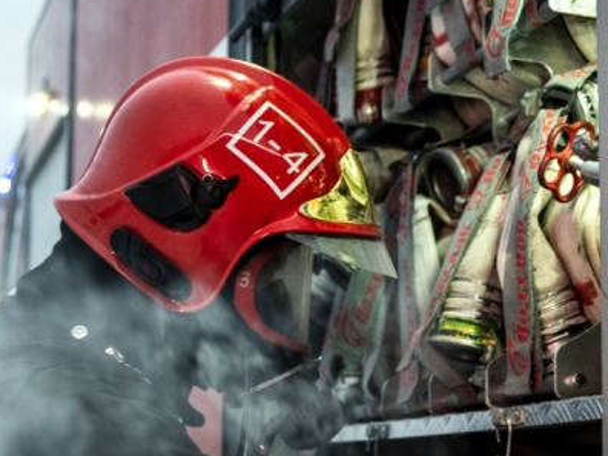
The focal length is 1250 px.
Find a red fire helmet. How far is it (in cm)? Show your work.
Position in the image: (220, 183)
Edges: (54, 201), (364, 180)
Span in the image = √((364 - 54)² + (201 - 180)²) = 311 px
Actual span ≈ 29.0 cm
Depth = focal length × actual span / span in the image = 1250 × 29.0 / 311 = 116.6 cm
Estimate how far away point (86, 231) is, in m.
1.169
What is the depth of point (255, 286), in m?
1.199
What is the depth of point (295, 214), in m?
1.167
